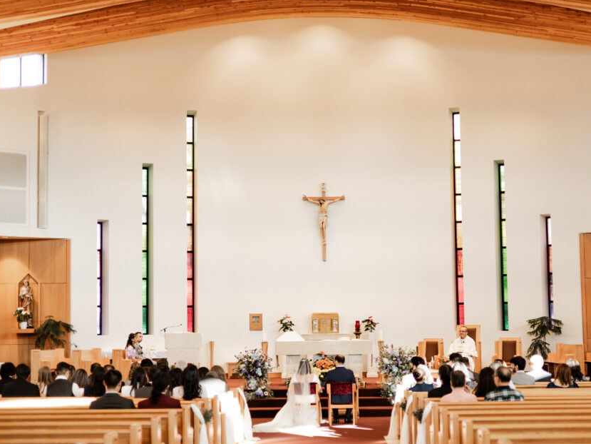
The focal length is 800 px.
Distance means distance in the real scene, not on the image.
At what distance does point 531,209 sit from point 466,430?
11403 millimetres

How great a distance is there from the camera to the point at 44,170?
14.6 metres

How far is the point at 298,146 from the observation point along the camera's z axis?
1593 centimetres

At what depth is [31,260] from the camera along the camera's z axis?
1483cm

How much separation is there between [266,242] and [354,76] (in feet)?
12.3

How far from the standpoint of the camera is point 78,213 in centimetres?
1495

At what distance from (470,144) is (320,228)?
3377 mm

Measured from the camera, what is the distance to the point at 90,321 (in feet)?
48.6

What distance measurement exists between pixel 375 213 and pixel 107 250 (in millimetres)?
5251

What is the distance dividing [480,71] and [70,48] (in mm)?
7759

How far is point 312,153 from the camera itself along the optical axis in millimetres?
15915

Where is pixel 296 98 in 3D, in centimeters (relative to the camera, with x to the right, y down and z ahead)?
(3, -246, 1597)

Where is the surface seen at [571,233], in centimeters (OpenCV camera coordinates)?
(515, 22, 1479)

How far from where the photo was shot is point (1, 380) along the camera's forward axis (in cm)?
866

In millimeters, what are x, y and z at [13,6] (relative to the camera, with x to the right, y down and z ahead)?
(-4236, -3245, 12124)

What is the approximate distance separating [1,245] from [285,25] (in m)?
6.91

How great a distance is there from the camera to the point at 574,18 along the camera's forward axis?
13678 mm

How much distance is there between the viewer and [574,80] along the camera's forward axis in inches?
587
